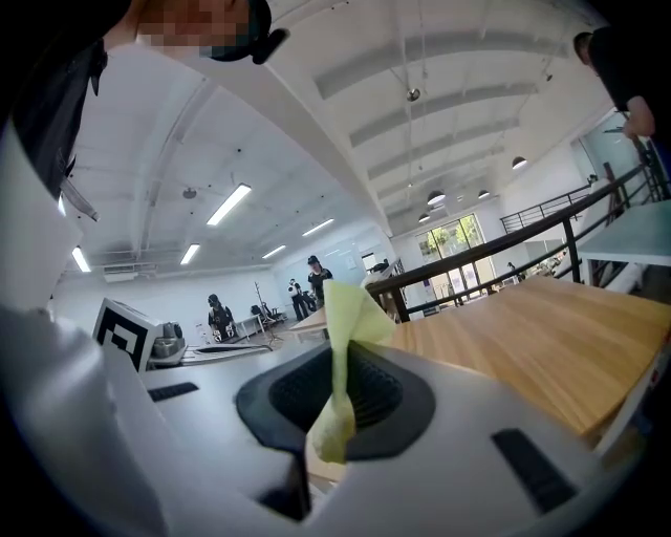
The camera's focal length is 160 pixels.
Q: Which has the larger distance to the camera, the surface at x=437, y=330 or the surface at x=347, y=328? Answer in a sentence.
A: Out of the surface at x=437, y=330 and the surface at x=347, y=328, the one further from the camera is the surface at x=437, y=330.
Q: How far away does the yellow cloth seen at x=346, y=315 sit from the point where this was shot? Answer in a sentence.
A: The distance between the lens and the yellow cloth seen at x=346, y=315 is 0.10 metres.
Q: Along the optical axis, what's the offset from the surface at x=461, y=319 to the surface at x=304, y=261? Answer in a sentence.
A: From the camera, the surface at x=304, y=261 is more distant than the surface at x=461, y=319 by 5.23 metres.
